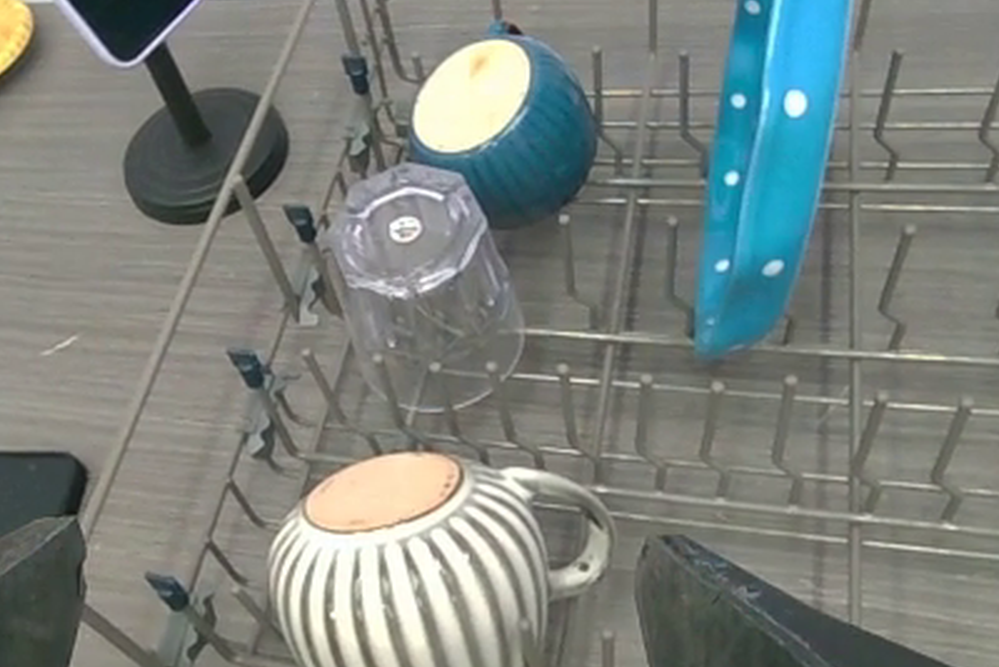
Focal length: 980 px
### Suppose a gust pushed the black phone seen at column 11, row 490 rightward in the camera's view. Would that bring it nearer to the striped mug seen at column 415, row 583 side to side?
Yes.

### Flicking between left and right images of a stereo camera here, which would appear to jump less: the striped mug or the black phone?
The black phone.

### If a robot asked for the rightmost of the striped mug and the black phone picked the striped mug, did it make a mistake?
No.

### Under the rule 'ignore the black phone unless it is the farther of it and the striped mug from the lens', is the black phone ignored?
No.

